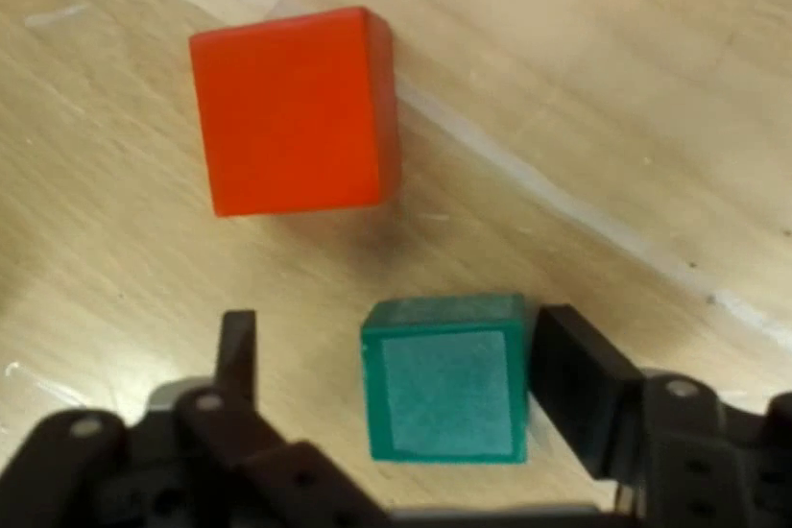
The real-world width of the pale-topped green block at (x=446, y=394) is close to 3.6 cm.
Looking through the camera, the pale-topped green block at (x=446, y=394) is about 15.7 cm away.
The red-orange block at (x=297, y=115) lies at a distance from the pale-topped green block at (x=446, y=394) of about 6.9 cm.
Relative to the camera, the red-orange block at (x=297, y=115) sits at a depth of 15.2 cm.
